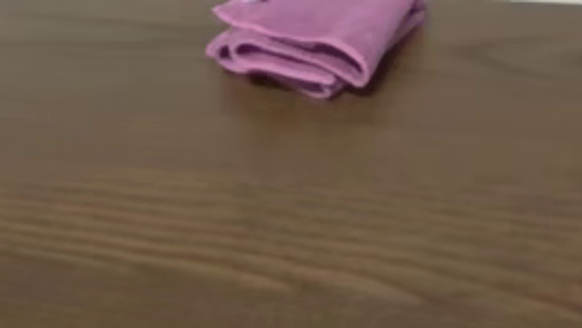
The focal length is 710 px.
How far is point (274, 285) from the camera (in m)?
0.333
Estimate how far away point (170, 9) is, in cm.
60.4
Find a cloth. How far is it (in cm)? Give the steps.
Pixel: (311, 35)
Edges: (221, 18), (392, 45)
Size in pixels = √((392 - 221)² + (45 - 18)²) = 173 px
Physical size ≈ 11.6 cm
Distance from the camera = focal length · physical size / size in pixels = 710 · 11.6 / 173 = 47.6 cm
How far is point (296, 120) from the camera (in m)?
0.451
